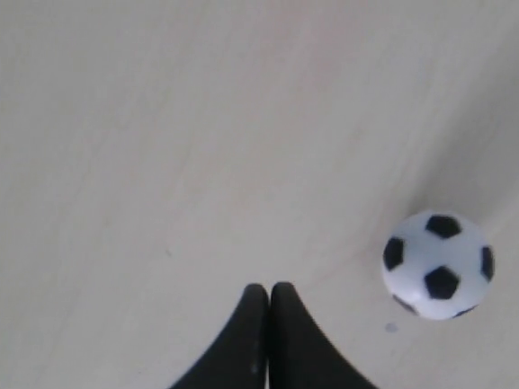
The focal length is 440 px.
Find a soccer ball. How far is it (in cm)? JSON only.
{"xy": [437, 256], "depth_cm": 13.5}
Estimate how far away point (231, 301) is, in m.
0.18
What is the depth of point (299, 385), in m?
0.07
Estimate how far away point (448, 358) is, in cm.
18.1
